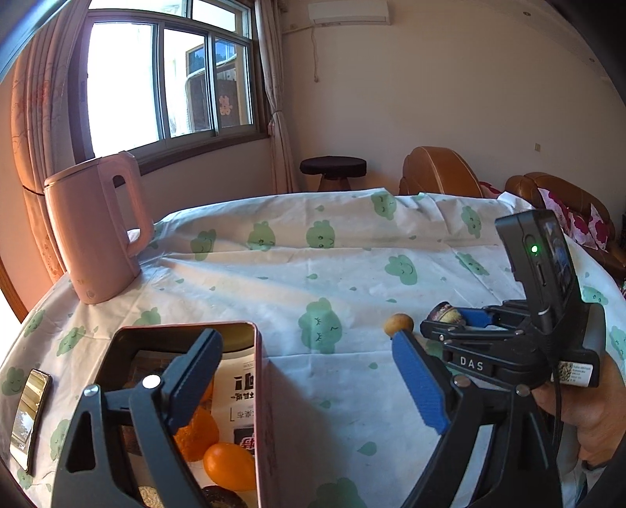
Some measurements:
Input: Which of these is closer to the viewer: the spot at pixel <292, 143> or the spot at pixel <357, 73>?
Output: The spot at pixel <357, 73>.
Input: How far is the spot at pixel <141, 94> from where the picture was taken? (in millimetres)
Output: 819 mm.
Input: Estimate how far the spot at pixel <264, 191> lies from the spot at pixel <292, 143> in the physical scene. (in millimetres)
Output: 667 mm.
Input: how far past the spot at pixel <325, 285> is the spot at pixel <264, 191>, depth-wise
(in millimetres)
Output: 1857 mm.
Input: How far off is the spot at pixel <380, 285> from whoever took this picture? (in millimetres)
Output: 284 mm.
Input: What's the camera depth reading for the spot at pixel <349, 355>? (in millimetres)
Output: 203 mm.
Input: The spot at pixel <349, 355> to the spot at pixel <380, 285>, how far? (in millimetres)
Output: 112 mm.
